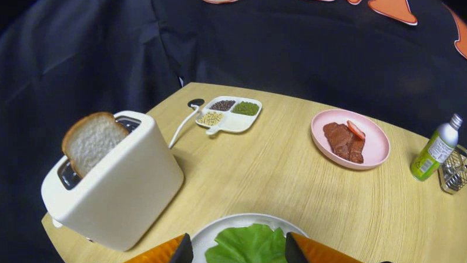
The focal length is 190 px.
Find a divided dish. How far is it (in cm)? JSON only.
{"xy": [229, 114], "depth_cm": 49.6}
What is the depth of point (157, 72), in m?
0.824
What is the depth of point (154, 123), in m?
0.246
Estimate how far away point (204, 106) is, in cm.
57.4
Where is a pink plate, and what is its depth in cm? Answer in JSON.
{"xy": [375, 149], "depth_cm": 38.0}
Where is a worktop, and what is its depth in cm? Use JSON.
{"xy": [281, 186], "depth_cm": 35.1}
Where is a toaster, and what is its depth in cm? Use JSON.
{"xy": [116, 186], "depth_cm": 20.7}
